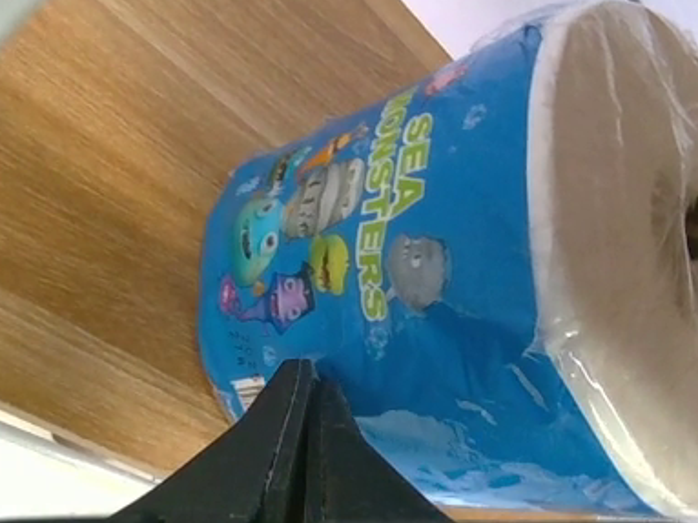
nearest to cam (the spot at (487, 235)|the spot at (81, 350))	the spot at (487, 235)
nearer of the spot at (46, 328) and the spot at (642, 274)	the spot at (642, 274)
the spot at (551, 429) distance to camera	0.118 m
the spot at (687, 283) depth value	0.138 m
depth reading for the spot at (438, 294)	0.124 m
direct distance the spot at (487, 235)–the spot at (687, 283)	0.047 m
